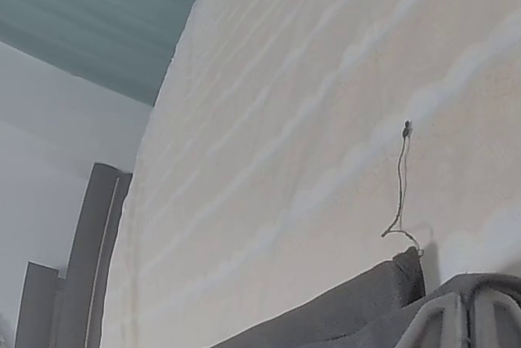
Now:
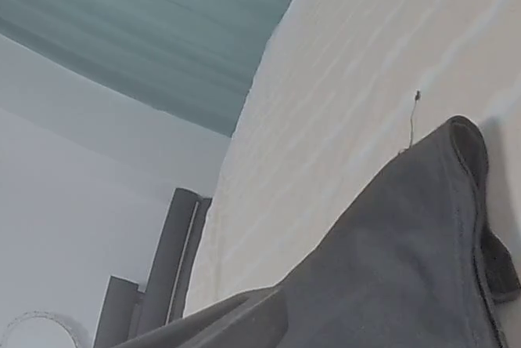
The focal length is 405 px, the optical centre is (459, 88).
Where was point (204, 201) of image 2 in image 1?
[124, 181]
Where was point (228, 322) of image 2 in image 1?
on the gripper
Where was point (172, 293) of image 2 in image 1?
[93, 283]
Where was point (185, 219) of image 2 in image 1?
[105, 198]
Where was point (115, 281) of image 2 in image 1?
[33, 268]
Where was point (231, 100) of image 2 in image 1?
[153, 68]
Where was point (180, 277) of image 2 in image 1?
[100, 268]
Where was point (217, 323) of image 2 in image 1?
on the gripper
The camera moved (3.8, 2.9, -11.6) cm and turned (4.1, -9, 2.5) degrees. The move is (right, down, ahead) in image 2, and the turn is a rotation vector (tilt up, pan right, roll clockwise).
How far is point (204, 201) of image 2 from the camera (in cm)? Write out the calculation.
In image 1: (124, 181)
Lens distortion: too large to triangulate
Depth ≈ 225.8 cm
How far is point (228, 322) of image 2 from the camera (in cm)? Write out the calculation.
In image 1: it moves with the camera, so can't triangulate
Depth ≈ 6.8 cm
